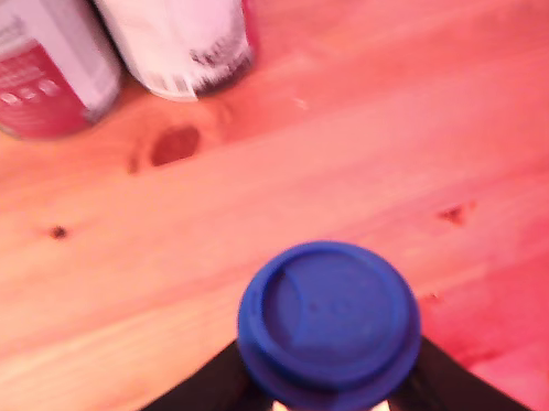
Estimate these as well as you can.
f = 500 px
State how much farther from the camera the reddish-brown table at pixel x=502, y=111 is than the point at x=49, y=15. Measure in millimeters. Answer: 66 mm
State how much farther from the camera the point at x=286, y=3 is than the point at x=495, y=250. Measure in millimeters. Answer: 86 mm
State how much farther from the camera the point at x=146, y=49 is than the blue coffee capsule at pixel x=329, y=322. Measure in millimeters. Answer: 217 mm
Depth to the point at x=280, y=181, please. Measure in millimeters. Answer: 321 mm
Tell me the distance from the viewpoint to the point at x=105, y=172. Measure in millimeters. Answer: 330 mm
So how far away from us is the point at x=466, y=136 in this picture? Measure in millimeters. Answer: 327 mm
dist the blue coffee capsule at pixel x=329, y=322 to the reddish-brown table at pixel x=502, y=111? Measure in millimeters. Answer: 297 mm
